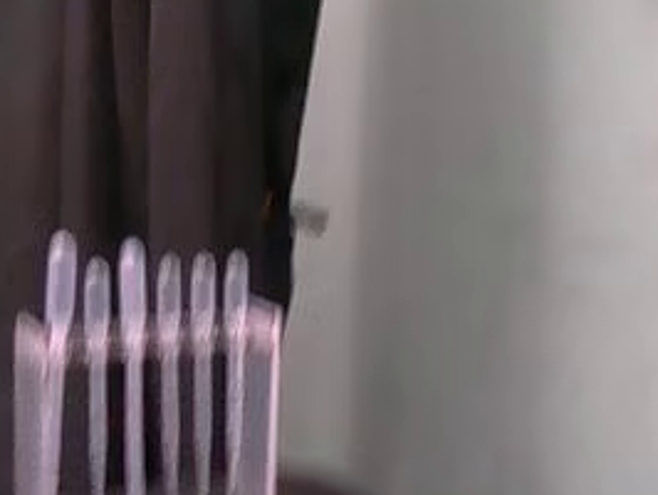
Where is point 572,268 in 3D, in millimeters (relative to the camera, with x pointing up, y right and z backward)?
(-22, 251, -992)

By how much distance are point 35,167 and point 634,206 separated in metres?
0.63

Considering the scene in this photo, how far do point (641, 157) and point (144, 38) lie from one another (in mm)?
502

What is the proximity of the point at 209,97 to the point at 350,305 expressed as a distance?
0.52 m

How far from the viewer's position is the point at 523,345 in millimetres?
1089

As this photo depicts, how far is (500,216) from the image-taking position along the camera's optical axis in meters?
1.09

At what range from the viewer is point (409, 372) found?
1.33m

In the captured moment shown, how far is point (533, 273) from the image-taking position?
105.3 centimetres

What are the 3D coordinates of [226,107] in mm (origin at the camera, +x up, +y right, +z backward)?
(147, -107, -1034)

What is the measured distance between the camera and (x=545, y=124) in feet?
3.26

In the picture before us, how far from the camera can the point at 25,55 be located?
3.506 feet

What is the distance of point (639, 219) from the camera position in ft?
2.94

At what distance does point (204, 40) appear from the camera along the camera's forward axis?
999 millimetres

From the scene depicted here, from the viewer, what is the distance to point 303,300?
159.3 cm

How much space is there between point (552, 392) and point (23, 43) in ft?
2.26

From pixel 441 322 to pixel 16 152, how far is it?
1.799ft

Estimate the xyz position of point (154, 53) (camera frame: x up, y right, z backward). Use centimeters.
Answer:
(19.5, -17.4, -98.9)

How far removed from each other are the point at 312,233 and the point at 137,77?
566 millimetres
